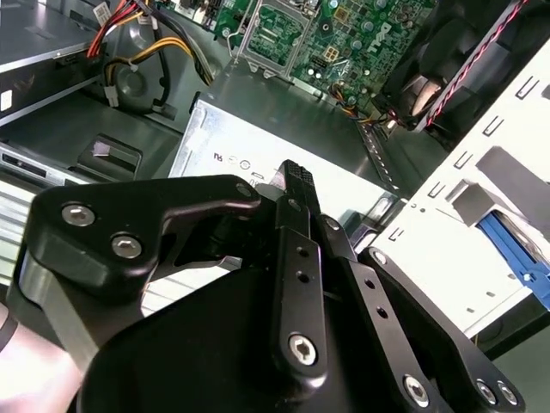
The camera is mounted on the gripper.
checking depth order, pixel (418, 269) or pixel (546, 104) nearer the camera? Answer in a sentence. Checking pixel (418, 269) against pixel (546, 104), the one with less depth is pixel (546, 104).
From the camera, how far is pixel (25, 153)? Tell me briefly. The distance between the lens and pixel (25, 153) is 8.2 inches.
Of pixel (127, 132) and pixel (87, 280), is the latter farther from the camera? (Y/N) N
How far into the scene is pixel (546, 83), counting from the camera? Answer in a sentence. The distance between the camera and pixel (546, 83) comes out to 6.4 inches.
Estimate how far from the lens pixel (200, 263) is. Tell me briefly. Pixel (200, 263) sits 4.1 inches from the camera.
